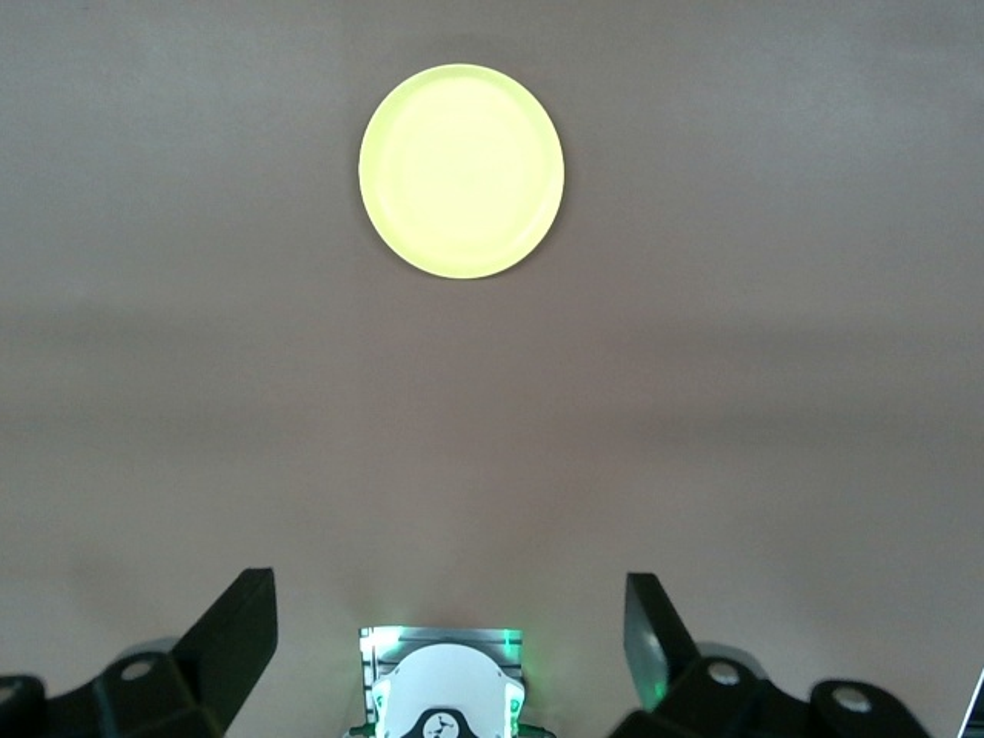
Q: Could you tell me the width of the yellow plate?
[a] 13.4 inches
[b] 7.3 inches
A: [b] 7.3 inches
